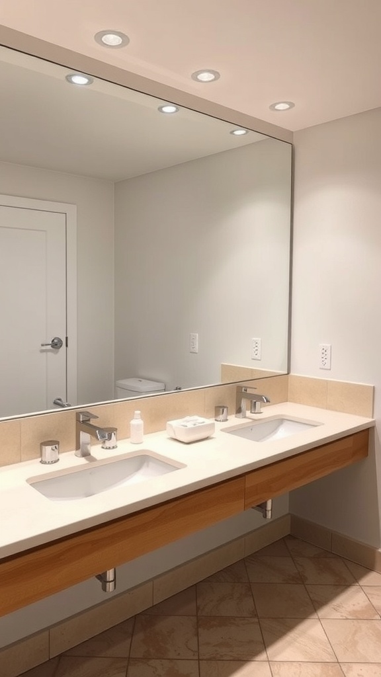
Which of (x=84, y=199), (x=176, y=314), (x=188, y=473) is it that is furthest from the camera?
(x=176, y=314)

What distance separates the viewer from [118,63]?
194 centimetres

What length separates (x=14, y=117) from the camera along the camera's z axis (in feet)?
5.68

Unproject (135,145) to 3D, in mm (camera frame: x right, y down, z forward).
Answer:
(-225, -795, 2115)

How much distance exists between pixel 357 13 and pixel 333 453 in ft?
5.34

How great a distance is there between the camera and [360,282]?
2.45 metres

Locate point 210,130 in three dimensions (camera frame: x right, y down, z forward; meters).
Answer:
(0.09, -0.96, 2.36)

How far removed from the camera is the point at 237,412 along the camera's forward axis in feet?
8.21

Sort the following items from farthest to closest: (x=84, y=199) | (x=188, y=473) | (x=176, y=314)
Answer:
(x=176, y=314)
(x=84, y=199)
(x=188, y=473)

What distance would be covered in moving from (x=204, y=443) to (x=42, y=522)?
0.85 m

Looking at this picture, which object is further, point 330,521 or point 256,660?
point 330,521

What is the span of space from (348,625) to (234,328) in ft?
4.51

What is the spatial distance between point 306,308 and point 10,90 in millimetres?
1700

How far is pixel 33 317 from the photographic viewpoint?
1.81 metres

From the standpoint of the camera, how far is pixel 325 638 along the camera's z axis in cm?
201

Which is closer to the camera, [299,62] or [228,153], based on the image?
[299,62]

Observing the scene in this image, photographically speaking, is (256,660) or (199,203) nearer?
(256,660)

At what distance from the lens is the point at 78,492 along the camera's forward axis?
5.68 feet

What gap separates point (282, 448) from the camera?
195 cm

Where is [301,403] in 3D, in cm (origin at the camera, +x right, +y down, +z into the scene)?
(59, 35, 275)

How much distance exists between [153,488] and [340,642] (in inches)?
43.8

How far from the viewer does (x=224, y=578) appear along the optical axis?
2.44 meters

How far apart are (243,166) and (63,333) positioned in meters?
1.27
